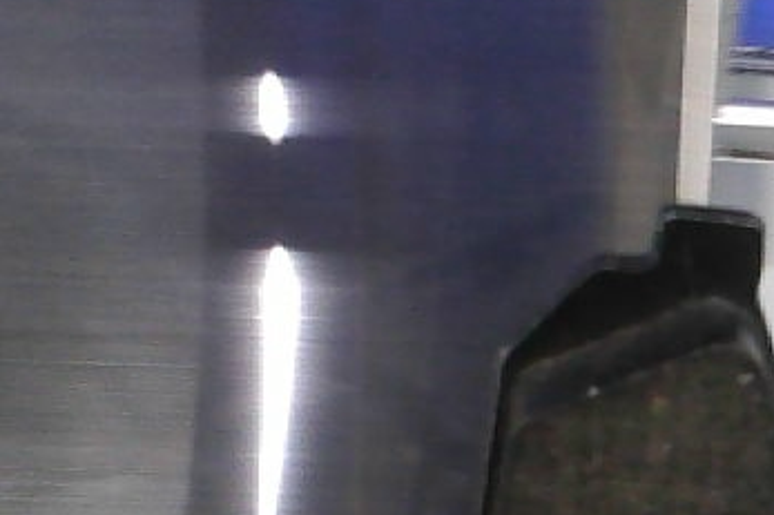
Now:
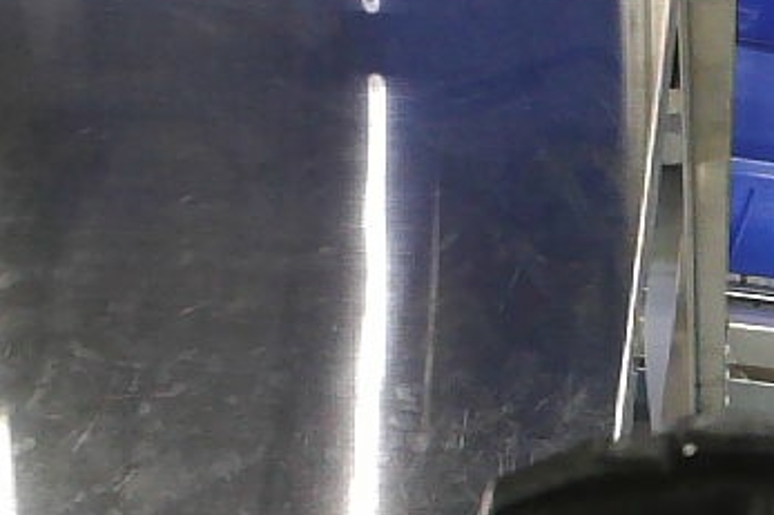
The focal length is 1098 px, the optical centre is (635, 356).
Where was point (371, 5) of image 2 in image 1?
[286, 122]
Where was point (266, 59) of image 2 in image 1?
[158, 224]
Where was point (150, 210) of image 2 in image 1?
[56, 487]
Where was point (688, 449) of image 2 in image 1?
moved
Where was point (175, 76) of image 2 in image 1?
[40, 257]
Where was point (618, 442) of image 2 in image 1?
moved
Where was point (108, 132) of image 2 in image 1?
out of view
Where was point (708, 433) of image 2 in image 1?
moved
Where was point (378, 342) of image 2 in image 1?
out of view
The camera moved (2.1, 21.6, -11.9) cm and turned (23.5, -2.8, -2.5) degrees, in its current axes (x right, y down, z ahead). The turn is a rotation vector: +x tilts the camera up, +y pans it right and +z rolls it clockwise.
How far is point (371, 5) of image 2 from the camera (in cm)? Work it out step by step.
Match in image 1: (286, 122)
Lens distortion: small
With the camera's turn undone = (286, 122) rotated by (-23.5, 2.8, 2.5) degrees = (347, 565)
Shift in y = 565 - 5 = 560 px
Pixels from centre = 565 - 356 = 209 px
Depth = (focal length · move down - pixels from centre · move ahead) / shift = (1098 · 21.6 - 209 · (-11.9)) / 560 = (23716.8 - (-2487.1)) / 560 = 26203.9 / 560 = 46.8 cm
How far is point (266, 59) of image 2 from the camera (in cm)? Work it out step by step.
Match in image 1: (158, 224)
Lens distortion: small
With the camera's turn undone = (158, 224) rotated by (-23.5, 2.8, 2.5) degrees = (203, 662)
Shift in y = 662 - 59 = 603 px
Pixels from centre = 662 - 356 = 306 px
Depth = (focal length · move down - pixels from centre · move ahead) / shift = (1098 · 21.6 - 306 · (-11.9)) / 603 = (23716.8 - (-3641.4)) / 603 = 27358.2 / 603 = 45.4 cm
